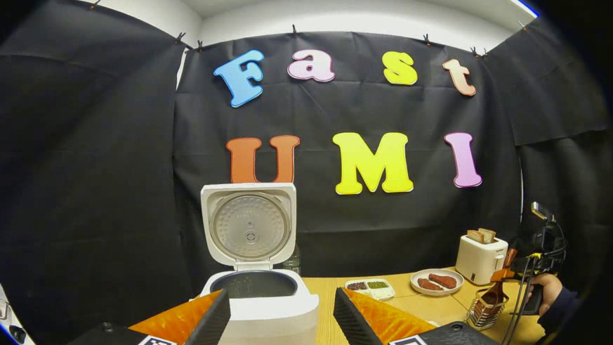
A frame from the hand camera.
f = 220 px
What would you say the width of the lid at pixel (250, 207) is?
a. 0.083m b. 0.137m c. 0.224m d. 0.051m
c
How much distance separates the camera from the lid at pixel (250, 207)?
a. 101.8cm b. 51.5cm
b
